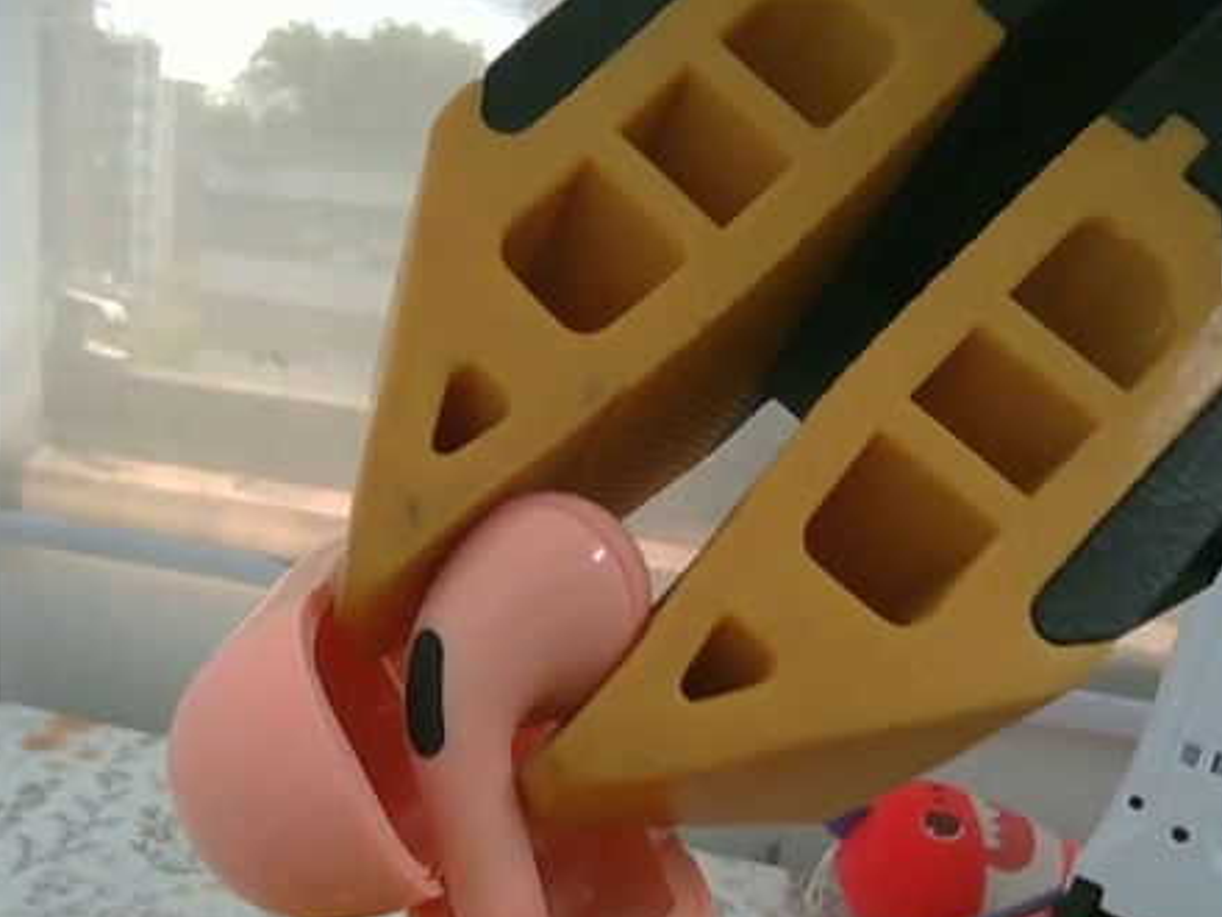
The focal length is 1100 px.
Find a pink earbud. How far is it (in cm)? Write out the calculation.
Pixel: (534, 609)
Edges: (449, 899), (567, 499)
Size in the image = sqrt((567 - 449)**2 + (899 - 499)**2) = 417 px
Actual size ~ 2.7 cm
Distance from the camera = focal length * actual size / size in the image = 1100 * 2.7 / 417 = 7.1 cm
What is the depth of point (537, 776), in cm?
7.1
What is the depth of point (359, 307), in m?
0.786
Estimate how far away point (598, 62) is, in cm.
8.0
